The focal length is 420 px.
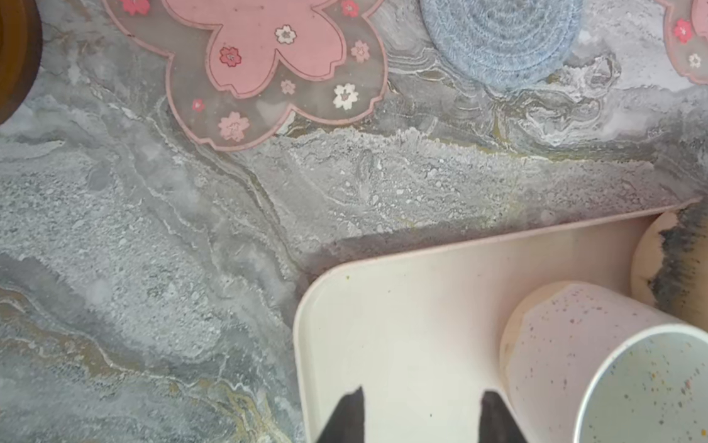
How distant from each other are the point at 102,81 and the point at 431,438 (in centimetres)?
26.4

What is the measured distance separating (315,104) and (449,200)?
3.78 inches

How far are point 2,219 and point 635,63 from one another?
1.239 ft

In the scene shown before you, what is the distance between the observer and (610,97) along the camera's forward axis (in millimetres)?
254

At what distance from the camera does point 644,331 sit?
166mm

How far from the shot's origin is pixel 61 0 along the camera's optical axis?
0.772ft

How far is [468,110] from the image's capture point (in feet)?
0.822

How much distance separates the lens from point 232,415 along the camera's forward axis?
26.3 cm

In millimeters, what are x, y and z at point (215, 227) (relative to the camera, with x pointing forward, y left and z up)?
(251, 73, -1)

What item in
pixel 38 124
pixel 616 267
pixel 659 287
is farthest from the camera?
pixel 616 267

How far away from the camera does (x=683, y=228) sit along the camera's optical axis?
0.679 feet

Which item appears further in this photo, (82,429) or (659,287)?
(82,429)

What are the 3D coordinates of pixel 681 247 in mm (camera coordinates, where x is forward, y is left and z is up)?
(203, -175, -13)

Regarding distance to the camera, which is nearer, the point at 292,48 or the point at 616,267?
the point at 292,48

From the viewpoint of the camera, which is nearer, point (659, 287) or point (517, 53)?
point (659, 287)

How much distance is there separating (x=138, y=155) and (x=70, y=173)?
0.033 m

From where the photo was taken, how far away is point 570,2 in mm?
240

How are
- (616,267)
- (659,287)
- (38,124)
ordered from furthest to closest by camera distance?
1. (616,267)
2. (38,124)
3. (659,287)

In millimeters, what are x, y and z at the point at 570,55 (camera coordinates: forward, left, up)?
(250, -142, 102)

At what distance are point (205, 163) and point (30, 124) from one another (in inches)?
3.33

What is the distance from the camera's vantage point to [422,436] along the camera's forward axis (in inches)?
10.52

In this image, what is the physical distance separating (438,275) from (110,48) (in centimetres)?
21.4

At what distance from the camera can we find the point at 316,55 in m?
0.241
